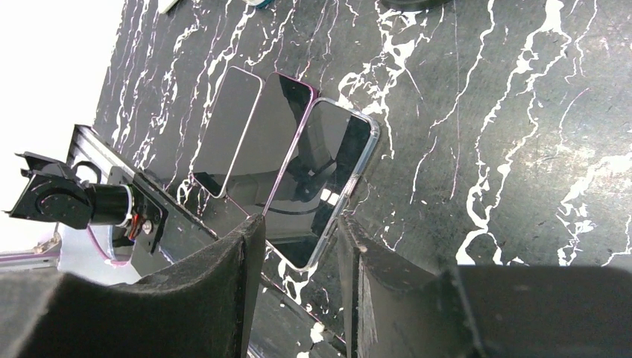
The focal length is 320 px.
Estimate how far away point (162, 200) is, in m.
0.46
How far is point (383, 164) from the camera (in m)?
0.27
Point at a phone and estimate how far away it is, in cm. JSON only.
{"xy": [242, 85], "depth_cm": 36.2}
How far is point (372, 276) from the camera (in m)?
0.07
